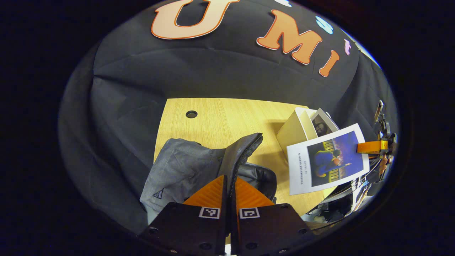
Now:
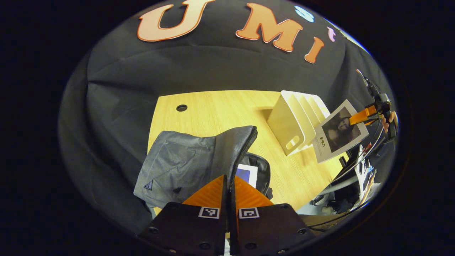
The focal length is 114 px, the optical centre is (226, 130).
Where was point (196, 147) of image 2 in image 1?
[206, 158]
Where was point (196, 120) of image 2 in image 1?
[206, 129]
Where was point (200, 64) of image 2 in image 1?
[215, 69]
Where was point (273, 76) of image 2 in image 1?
[285, 88]
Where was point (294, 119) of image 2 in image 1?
[304, 137]
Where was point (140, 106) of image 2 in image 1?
[147, 107]
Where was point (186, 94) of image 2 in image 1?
[196, 99]
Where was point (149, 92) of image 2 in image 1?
[158, 93]
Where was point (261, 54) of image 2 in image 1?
[278, 65]
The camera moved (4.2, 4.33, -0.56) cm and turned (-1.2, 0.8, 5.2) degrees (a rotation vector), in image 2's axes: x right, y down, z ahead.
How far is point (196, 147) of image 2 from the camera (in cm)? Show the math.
Same point in image 1: (206, 158)
Lens distortion: too large to triangulate
Depth by eye ≈ 36.9 cm
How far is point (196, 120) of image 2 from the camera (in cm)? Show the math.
Same point in image 1: (206, 129)
Lens distortion: small
Corrected for the turn = (206, 129) rotated by (1.2, -0.8, -5.2) degrees = (204, 129)
Shift in y = 129 - 120 = 9 px, too small to triangulate
Depth by eye ≈ 50.5 cm
